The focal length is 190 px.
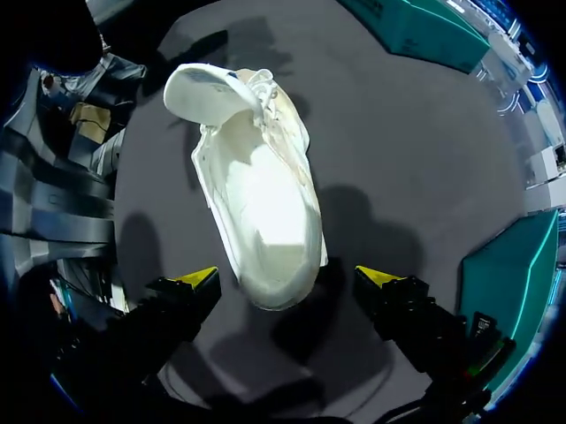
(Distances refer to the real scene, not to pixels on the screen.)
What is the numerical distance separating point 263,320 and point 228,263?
0.292 ft

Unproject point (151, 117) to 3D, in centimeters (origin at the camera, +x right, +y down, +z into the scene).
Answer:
(-28.1, -17.8, 28.5)

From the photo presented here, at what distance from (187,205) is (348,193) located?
8.73 inches

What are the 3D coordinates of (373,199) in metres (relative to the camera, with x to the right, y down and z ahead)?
(0.108, -0.005, 0.217)

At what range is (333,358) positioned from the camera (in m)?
0.190

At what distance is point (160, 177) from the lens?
258mm

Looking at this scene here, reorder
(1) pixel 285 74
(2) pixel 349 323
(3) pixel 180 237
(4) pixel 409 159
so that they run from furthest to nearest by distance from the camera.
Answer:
1. (1) pixel 285 74
2. (3) pixel 180 237
3. (4) pixel 409 159
4. (2) pixel 349 323

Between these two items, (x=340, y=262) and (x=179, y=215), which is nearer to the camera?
(x=340, y=262)

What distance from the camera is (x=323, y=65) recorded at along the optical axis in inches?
10.12

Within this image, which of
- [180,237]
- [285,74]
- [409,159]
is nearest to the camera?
[409,159]

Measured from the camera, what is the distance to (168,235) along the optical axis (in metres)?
0.241

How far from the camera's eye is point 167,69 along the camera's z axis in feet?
1.021

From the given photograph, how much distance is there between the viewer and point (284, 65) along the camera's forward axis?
26.5 centimetres

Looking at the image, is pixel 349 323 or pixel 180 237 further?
pixel 180 237

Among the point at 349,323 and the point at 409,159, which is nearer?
the point at 349,323

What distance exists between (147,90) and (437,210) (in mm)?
645

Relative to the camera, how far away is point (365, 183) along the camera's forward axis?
0.726 ft

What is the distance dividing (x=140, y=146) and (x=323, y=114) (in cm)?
34.6

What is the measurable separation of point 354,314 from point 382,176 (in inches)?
7.23

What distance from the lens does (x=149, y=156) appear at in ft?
0.880

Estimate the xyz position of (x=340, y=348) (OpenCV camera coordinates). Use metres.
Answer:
(0.073, 0.198, 0.192)

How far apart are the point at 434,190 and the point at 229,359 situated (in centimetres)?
39.7

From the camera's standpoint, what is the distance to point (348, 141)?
232 mm
